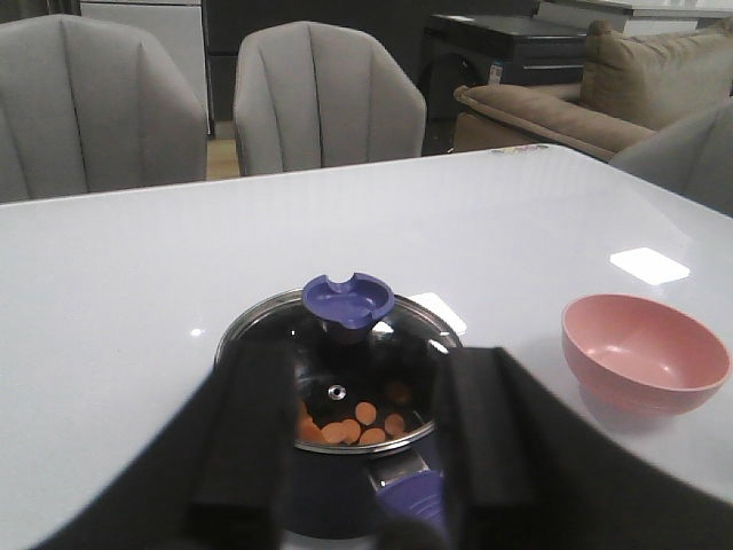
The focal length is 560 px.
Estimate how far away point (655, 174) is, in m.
1.006
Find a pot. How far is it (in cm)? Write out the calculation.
Pixel: (364, 371)
Edge pixels: (310, 282), (401, 505)
Apparent size = √((401 - 310)² + (505 - 282)²) = 241 px
Real size ≈ 14.5 cm
Distance from the camera = focal length · real size / apparent size = 560 · 14.5 / 241 = 33.7 cm
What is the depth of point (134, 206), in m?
0.776
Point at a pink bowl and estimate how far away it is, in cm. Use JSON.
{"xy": [637, 352], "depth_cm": 52.8}
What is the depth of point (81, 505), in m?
0.379
